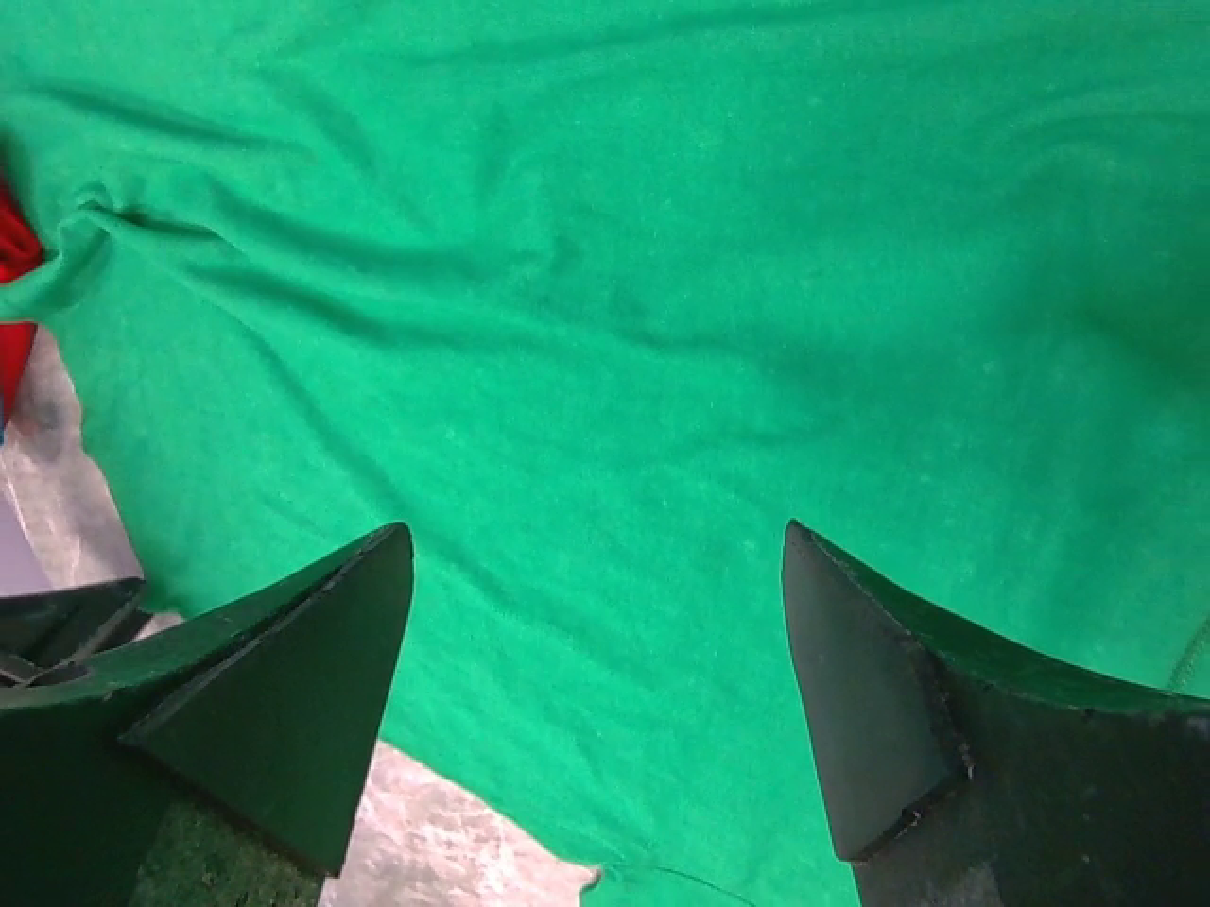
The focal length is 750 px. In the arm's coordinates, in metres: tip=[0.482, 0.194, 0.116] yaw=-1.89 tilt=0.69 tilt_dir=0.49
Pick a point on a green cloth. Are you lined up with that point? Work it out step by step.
Green cloth: pixel (594, 291)
Spot straight below the gripper: (768, 401)
Offset right in the image ~ -0.060 m
Offset up in the image ~ 0.026 m
Image right, in the arm's axes = (cos(yaw), sin(yaw)) = (cos(-1.89), sin(-1.89)) = (-0.314, -0.949)
Image up, in the arm's axes = (-sin(yaw), cos(yaw)) = (0.949, -0.314)
Move = offset right * image right + offset up * image up = -0.060 * (-0.314, -0.949) + 0.026 * (0.949, -0.314) = (0.044, 0.049) m
New position = tip + move = (0.482, 0.194) + (0.044, 0.049) = (0.526, 0.243) m
Distance to move = sqrt(0.044**2 + 0.049**2) = 0.066 m
Lined up (within 0.02 m)? 0.066 >= 0.02, so no
